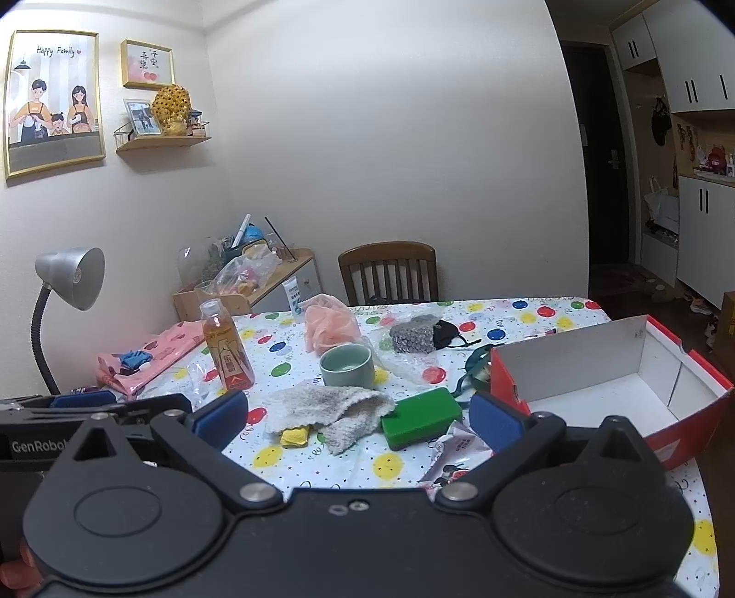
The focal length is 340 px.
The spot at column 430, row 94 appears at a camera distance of 115 cm.
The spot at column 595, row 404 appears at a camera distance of 39 cm.
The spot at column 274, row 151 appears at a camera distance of 139 cm.
